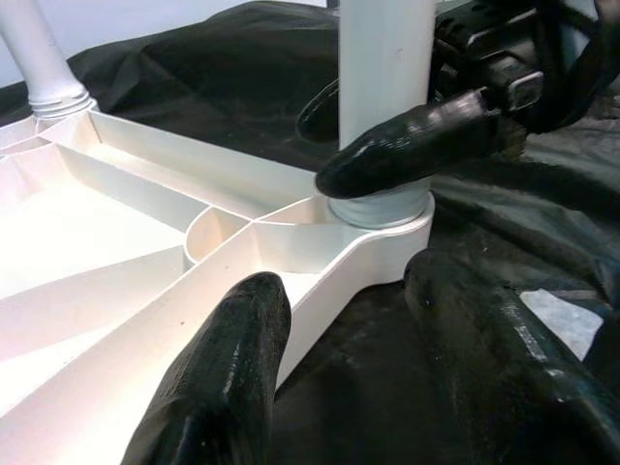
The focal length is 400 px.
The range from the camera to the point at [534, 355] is 6.0 cm.
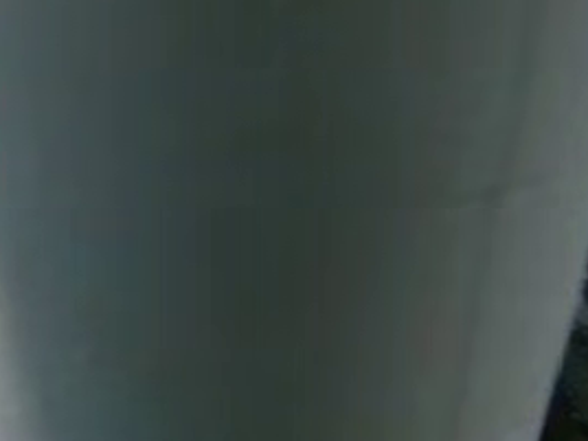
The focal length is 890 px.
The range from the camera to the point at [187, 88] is 4.7 cm.
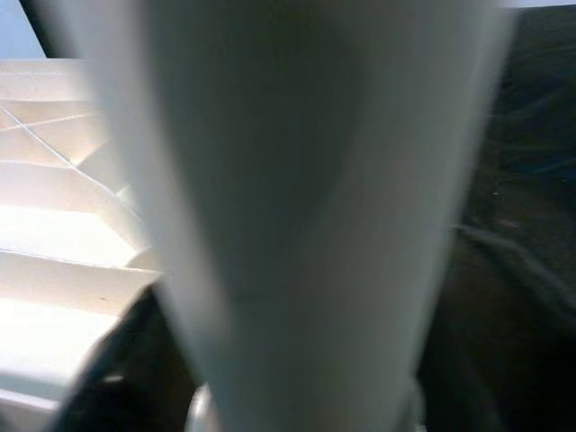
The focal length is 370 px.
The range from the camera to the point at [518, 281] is 6.4 cm.
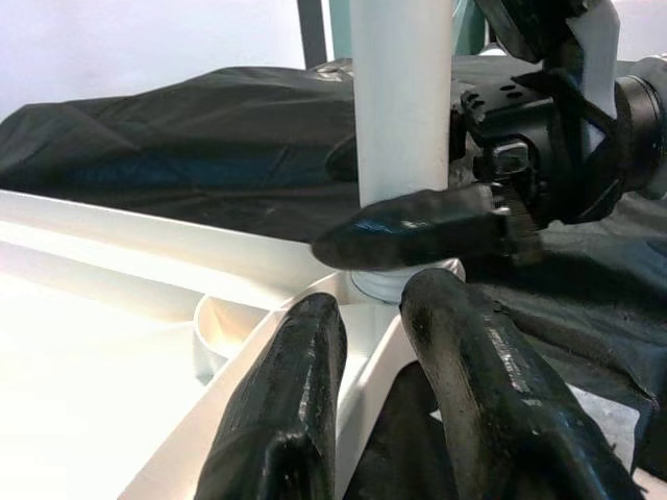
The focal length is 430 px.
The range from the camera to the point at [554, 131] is 14.8 cm.
